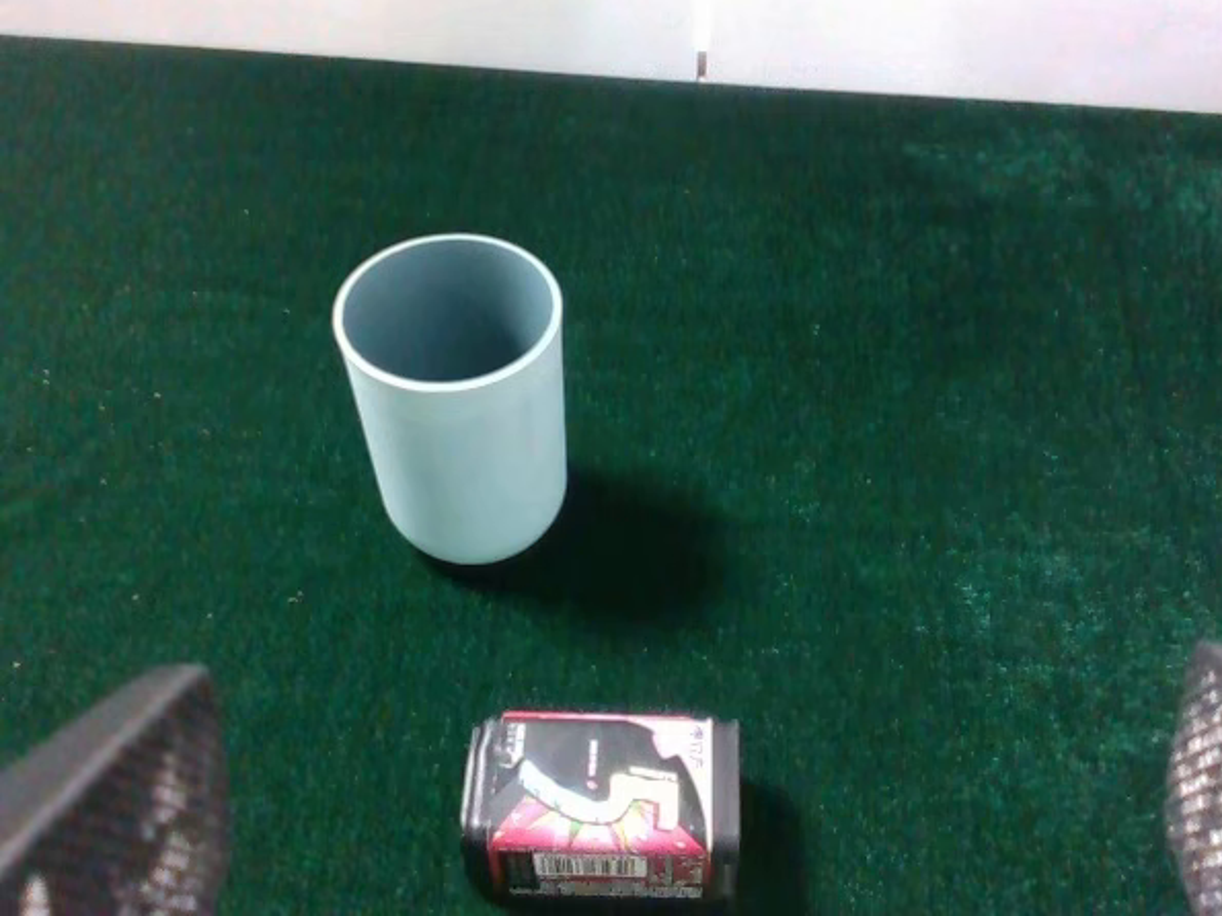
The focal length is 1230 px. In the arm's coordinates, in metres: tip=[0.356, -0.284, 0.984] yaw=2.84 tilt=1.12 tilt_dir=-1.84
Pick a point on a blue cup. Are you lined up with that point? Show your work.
Blue cup: pixel (452, 391)
Going straight down, the gripper lands: below the image
Gap right in the image ≈ -0.073 m
Gap up in the image ≈ 0.199 m
Image right, in the arm's axes = (cos(yaw), sin(yaw)) = (cos(2.84), sin(2.84)) = (-0.955, 0.297)
Image up, in the arm's axes = (-sin(yaw), cos(yaw)) = (-0.297, -0.955)
Move = gap right · image right + gap up · image up = -0.073 · (-0.955, 0.297) + 0.199 · (-0.297, -0.955) = (0.011, -0.212) m
New position = tip + move = (0.356, -0.284) + (0.011, -0.212) = (0.367, -0.496) m
Length of the move = √(0.011² + (-0.212)²) = 0.212 m
Lined up (within 0.02 m)? 0.212 ≥ 0.02, so no
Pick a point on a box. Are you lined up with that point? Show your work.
Box: pixel (602, 804)
Going straight down, the gripper lands: below the image
Gap right in the image ≈ -0.033 m
Gap up in the image ≈ 0.098 m
Image right, in the arm's axes = (cos(yaw), sin(yaw)) = (cos(2.84), sin(2.84)) = (-0.955, 0.297)
Image up, in the arm's axes = (-sin(yaw), cos(yaw)) = (-0.297, -0.955)
Move = gap right · image right + gap up · image up = -0.033 · (-0.955, 0.297) + 0.098 · (-0.297, -0.955) = (0.002, -0.103) m
New position = tip + move = (0.356, -0.284) + (0.002, -0.103) = (0.358, -0.387) m
Length of the move = √(0.002² + (-0.103)²) = 0.103 m
Lined up (within 0.02 m)? 0.103 ≥ 0.02, so no
